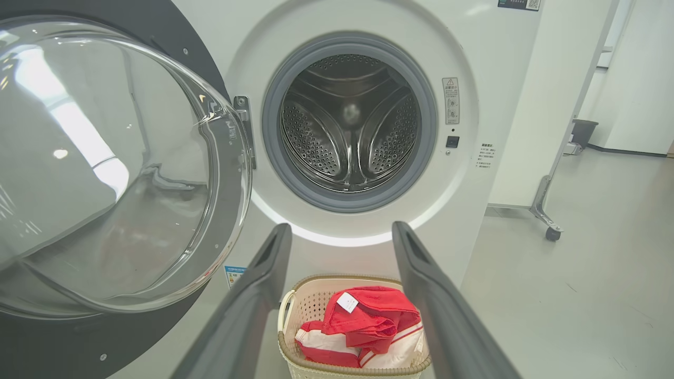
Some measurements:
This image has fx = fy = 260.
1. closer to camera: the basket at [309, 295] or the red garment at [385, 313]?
red garment
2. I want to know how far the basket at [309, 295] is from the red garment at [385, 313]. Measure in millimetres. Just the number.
187
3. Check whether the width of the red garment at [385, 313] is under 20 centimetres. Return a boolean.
True
